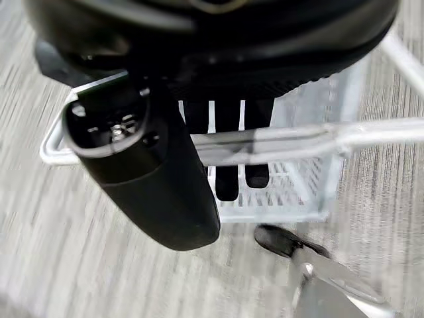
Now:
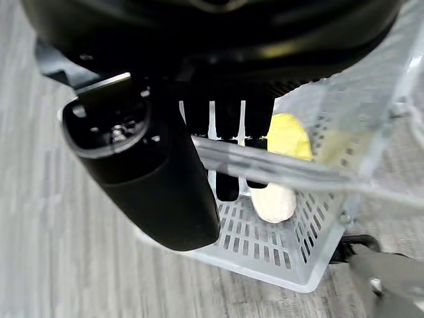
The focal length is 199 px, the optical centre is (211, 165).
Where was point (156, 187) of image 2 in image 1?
on the gripper
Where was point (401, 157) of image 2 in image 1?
[396, 200]
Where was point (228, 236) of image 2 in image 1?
hidden
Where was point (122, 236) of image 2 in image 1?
hidden
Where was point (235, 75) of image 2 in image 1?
on the gripper
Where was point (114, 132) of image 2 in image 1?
on the gripper
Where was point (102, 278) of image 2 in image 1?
[92, 193]
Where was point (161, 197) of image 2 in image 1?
on the gripper
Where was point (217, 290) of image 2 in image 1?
hidden
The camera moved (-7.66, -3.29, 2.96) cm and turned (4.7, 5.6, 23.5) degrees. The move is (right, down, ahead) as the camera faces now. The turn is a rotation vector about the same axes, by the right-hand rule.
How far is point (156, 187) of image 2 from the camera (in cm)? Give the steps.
Match in image 1: it moves with the camera, so can't triangulate
Depth: about 6.6 cm
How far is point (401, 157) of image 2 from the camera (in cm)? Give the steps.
Match in image 1: (396, 200)
Lens distortion: small
Corrected for the turn = (396, 200) rotated by (-4.7, -5.6, -23.5) degrees = (365, 146)
Shift in x = 365 - 401 = -36 px
Pixels from centre = 365 - 211 = 154 px
Depth = (focal length * move right - pixels from centre * move ahead) / shift = (199 * (-7.66) - 154 * 2.96) / (-36) = (-1524.34 - 455.84) / (-36) = -1980.18 / (-36) = 55.0 cm
